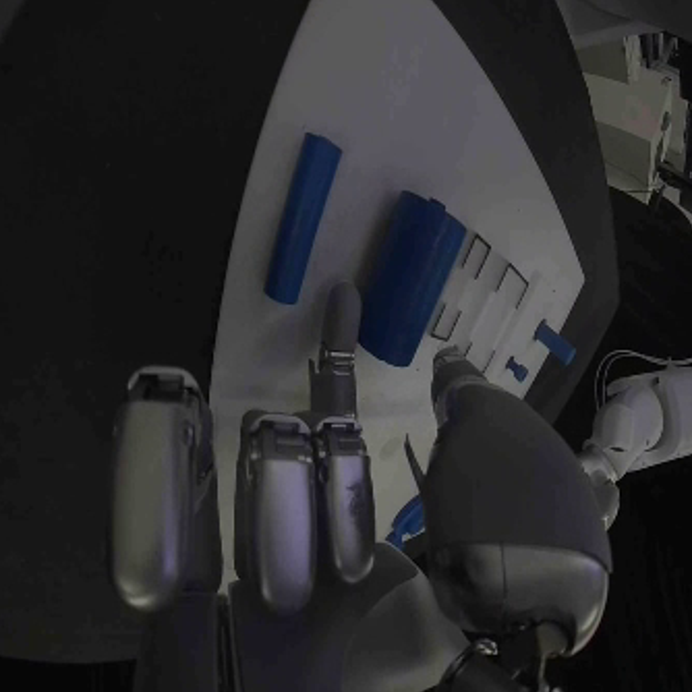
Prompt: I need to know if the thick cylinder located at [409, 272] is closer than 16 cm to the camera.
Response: yes

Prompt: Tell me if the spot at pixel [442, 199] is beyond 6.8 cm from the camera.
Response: yes

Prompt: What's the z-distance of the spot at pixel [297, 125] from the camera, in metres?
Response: Looks like 0.093 m.

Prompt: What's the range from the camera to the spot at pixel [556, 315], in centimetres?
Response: Maybe 26.7 cm.

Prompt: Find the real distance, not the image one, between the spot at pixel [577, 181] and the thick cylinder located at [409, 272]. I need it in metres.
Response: It comes to 0.226 m.

